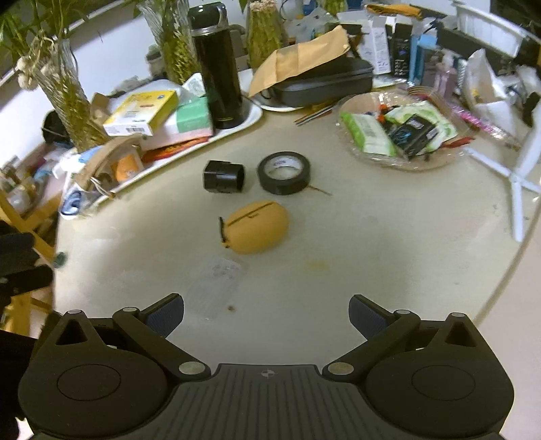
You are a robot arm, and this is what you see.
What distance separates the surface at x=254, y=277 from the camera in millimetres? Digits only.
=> 264
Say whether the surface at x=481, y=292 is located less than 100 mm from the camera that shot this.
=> No
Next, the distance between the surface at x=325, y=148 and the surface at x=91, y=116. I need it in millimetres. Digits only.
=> 471
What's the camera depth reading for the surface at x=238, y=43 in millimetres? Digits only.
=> 648
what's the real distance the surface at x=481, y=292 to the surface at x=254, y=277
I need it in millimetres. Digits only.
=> 268
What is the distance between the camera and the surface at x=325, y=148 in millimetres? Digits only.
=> 374
